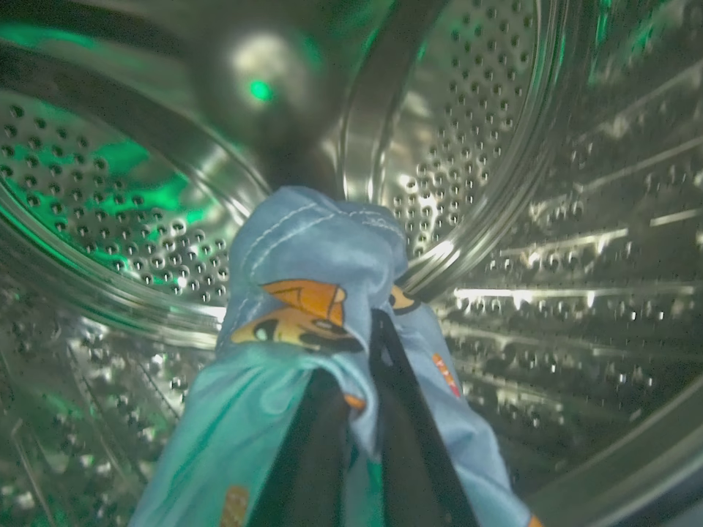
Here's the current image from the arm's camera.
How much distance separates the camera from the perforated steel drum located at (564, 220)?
Around 29.3 cm
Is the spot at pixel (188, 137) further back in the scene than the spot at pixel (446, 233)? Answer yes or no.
No
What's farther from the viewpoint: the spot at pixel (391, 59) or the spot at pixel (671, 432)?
The spot at pixel (391, 59)
